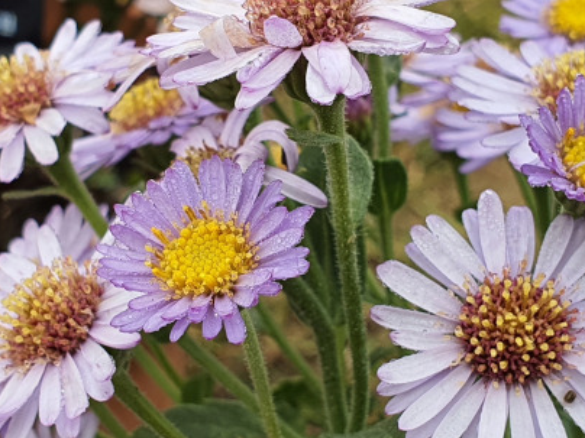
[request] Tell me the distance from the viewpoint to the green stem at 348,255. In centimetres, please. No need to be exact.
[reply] 18 cm
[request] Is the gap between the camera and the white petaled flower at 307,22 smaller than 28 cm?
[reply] Yep
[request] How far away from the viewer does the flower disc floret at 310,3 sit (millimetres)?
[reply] 177 mm
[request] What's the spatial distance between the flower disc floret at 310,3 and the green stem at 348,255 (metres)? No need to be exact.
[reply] 0.03 m
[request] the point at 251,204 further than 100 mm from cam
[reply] Yep
